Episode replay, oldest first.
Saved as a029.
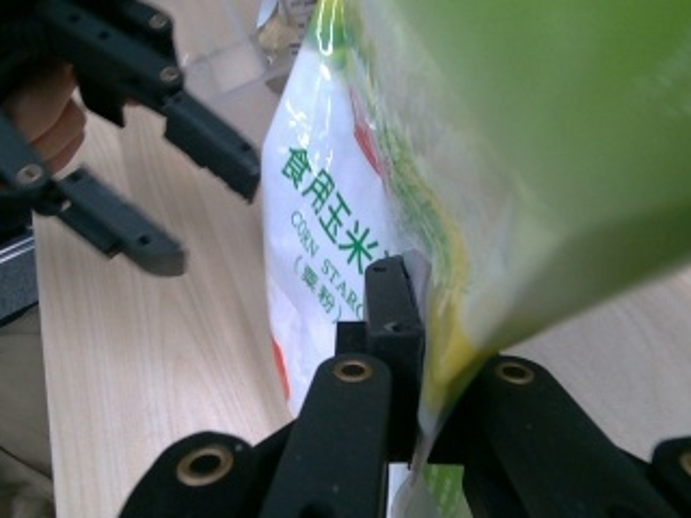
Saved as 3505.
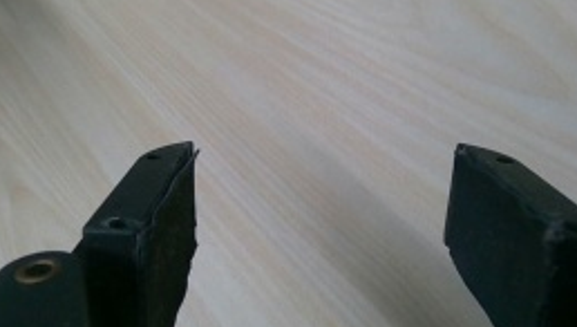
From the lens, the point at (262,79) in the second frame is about 19.6 centimeters away.
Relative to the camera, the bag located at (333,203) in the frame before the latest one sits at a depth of 13.0 centimeters.
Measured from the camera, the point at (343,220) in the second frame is 16.3 centimeters away.
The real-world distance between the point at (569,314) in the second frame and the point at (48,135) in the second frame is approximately 21.7 centimeters.
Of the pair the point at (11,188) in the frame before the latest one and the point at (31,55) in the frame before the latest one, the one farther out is the point at (31,55) in the frame before the latest one.
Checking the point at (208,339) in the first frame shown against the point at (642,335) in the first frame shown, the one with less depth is the point at (642,335) in the first frame shown.
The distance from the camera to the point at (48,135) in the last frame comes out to 22.3 centimeters.
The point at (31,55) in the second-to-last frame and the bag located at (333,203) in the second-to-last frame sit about 12.7 centimeters from each other.
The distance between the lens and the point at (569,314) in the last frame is 7.3 centimeters.
